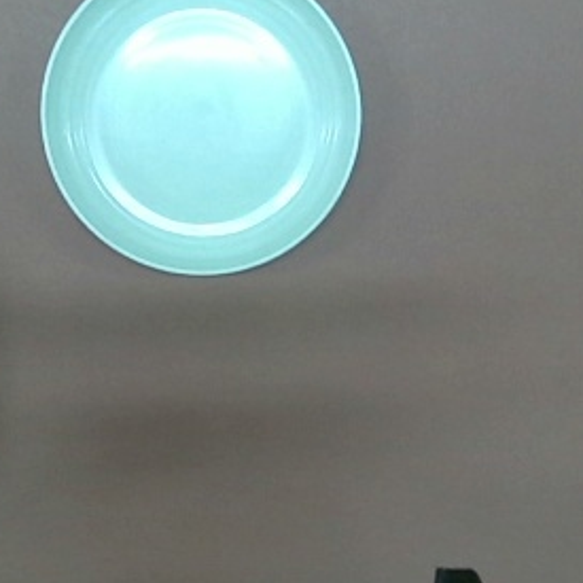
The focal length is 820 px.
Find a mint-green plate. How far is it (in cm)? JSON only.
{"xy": [200, 94], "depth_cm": 52.3}
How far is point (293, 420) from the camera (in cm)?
56.7
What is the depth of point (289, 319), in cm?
55.5
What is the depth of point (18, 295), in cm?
54.7
